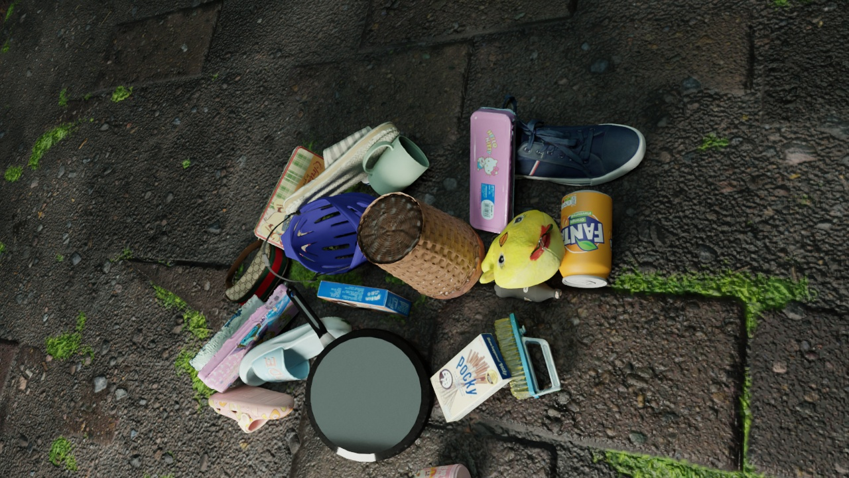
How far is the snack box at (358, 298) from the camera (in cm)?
111.8
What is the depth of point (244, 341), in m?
1.147
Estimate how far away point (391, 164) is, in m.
1.124
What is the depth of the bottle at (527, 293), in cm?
100.1
